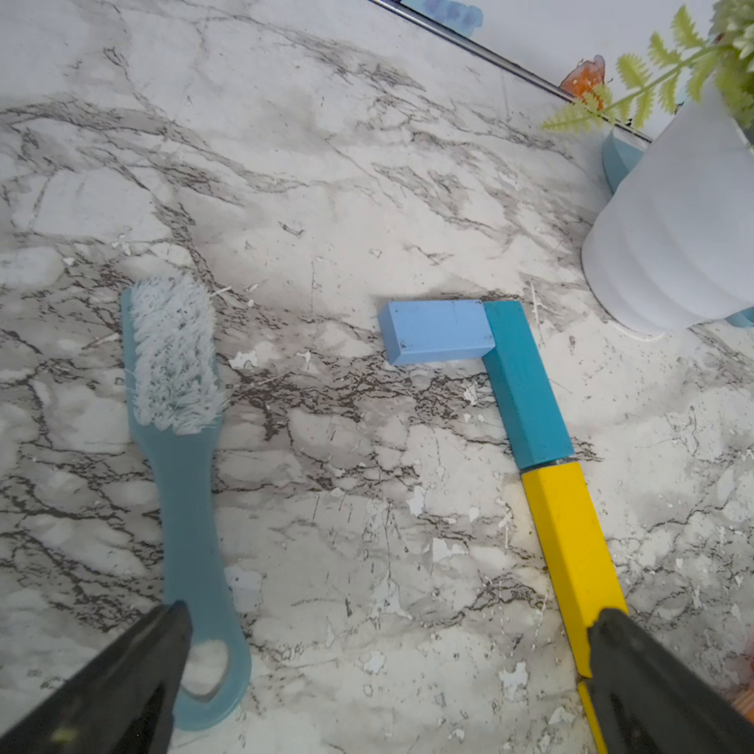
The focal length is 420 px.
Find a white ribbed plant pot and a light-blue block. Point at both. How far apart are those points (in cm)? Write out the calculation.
White ribbed plant pot: at (701, 244), depth ~ 23.3 cm
Light-blue block: at (429, 331), depth ~ 22.3 cm
Gap in the image plane ~ 15.8 cm
Depth gap = 23.3 - 22.3 = 1.0 cm
Straight-line distance = sqrt(gap in the image plane**2 + depth gap**2) = sqrt(15.8**2 + 1.0**2) = 15.8 cm
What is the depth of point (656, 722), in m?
0.073
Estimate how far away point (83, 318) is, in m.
0.178
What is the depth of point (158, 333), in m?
0.174
